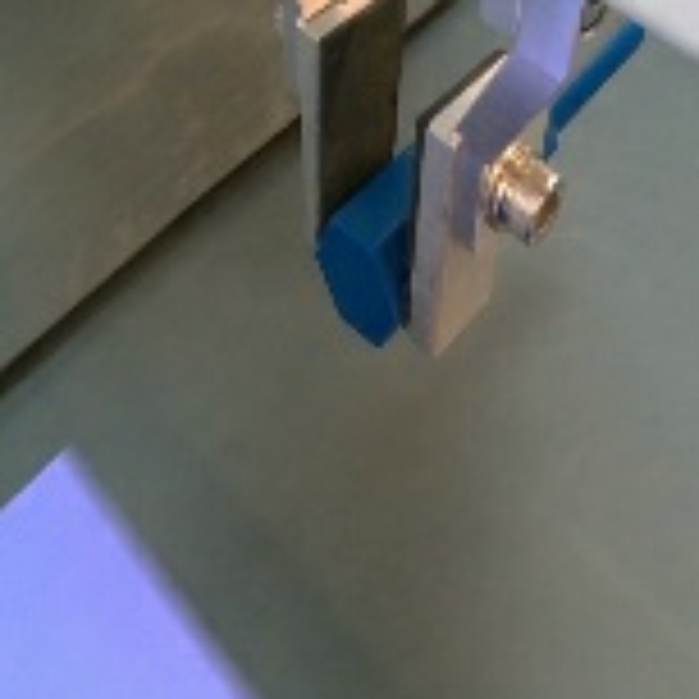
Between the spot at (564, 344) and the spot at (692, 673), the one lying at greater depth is the spot at (564, 344).
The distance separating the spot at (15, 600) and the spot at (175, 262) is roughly 0.134m.
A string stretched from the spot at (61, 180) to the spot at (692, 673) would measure 0.214m.
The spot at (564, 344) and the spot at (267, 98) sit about 0.128m from each other.
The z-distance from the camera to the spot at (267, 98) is 0.272m.
